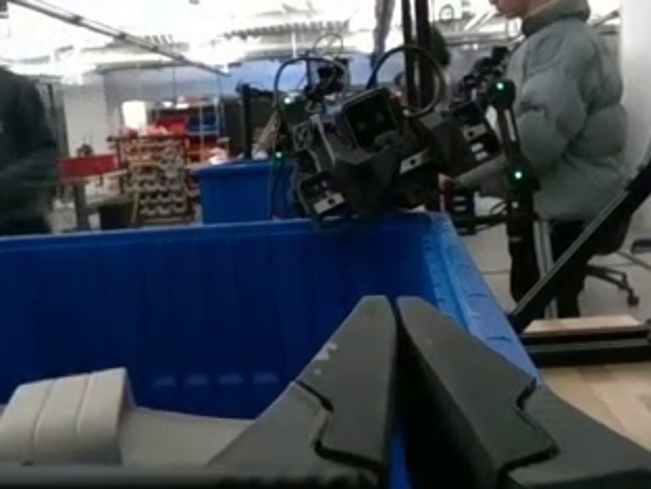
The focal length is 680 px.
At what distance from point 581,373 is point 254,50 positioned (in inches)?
209.18

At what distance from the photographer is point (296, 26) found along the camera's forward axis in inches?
220.49

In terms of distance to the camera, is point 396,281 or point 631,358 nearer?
point 396,281

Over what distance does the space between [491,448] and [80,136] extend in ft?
21.630

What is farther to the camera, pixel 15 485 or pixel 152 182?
pixel 152 182

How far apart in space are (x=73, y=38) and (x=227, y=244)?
590.3 cm

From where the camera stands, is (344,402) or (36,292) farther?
(36,292)

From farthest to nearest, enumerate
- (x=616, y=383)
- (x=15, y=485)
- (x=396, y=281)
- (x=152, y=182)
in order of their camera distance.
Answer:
(x=152, y=182) → (x=616, y=383) → (x=396, y=281) → (x=15, y=485)

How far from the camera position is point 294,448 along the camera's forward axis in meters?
0.061

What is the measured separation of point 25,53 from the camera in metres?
5.914

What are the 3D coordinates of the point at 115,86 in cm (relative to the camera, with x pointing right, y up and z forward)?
(-189.4, 143.0, 606.1)

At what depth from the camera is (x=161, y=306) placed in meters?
0.661

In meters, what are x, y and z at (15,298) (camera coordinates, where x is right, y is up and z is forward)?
(-0.301, -0.052, 0.664)

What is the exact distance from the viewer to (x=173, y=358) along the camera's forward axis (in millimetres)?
667

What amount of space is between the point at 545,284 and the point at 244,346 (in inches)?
15.28

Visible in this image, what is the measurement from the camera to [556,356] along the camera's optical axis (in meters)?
0.826

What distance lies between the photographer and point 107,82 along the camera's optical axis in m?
6.057

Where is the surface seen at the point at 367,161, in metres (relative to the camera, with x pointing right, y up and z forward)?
(0.035, 0.070, 0.565)

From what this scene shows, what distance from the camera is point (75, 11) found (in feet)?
18.693

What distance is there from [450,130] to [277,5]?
5319 millimetres

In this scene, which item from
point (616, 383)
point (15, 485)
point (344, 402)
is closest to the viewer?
point (15, 485)

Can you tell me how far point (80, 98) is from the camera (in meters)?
6.100

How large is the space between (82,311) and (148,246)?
3.75 inches
